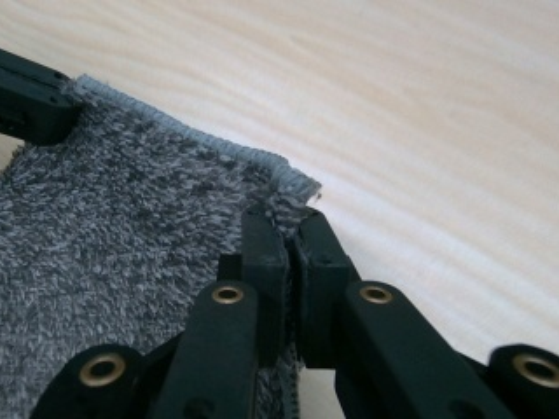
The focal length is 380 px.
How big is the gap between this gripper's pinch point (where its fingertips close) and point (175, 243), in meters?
0.030

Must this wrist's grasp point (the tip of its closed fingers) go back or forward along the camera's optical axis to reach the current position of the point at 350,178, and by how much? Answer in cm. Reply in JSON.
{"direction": "forward", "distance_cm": 6.6}

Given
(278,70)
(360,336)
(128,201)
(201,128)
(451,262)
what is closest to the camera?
(360,336)

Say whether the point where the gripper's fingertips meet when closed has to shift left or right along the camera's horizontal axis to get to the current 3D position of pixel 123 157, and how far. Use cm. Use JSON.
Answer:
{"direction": "left", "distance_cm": 5.0}

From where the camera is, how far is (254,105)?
200 mm

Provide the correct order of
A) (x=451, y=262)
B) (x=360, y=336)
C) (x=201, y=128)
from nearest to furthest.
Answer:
(x=360, y=336), (x=451, y=262), (x=201, y=128)

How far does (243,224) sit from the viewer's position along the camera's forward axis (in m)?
0.090

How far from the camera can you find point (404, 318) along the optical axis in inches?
2.59

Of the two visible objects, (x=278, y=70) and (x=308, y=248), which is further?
(x=278, y=70)

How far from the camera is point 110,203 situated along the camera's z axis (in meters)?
0.118

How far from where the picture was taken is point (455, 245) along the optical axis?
0.539ft

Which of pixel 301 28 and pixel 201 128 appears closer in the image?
pixel 201 128

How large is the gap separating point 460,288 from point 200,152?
0.377 feet

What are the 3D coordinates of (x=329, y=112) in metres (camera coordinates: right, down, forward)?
(0.025, -0.050, 0.198)

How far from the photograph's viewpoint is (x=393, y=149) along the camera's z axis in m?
0.188

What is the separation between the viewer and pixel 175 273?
0.099m

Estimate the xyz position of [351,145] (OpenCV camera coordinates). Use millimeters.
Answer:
(35, -31, 188)

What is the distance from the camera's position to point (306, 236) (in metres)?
0.087

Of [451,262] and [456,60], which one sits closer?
[451,262]

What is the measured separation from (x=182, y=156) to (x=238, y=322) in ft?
0.209

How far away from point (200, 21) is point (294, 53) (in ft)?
0.215

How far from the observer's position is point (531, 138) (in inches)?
7.60

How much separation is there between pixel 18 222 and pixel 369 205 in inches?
5.57

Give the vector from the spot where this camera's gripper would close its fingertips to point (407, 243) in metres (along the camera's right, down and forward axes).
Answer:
(0.054, 0.008, 0.051)

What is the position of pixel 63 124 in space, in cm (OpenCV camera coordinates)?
(-7.6, -3.0, 12.8)

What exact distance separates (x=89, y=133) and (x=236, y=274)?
86 millimetres

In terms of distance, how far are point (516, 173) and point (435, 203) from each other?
42mm
